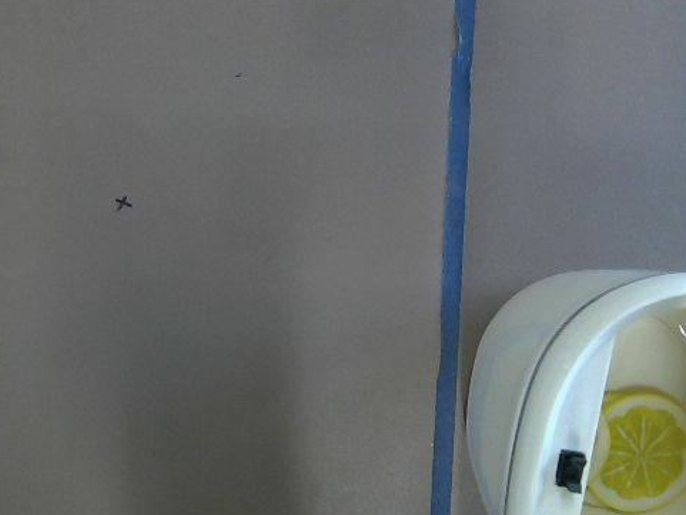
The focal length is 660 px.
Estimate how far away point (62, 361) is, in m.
0.34
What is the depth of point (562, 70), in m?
0.32
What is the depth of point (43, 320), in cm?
33.7
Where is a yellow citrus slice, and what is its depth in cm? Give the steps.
Position in the image: (645, 450)
Edges: (635, 512), (658, 392)
Size in the image = sqrt((658 - 635)**2 + (512 - 392)**2) = 122 px
Real size ~ 6.2 cm
Depth = focal length * real size / size in the image = 660 * 6.2 / 122 = 33.5 cm
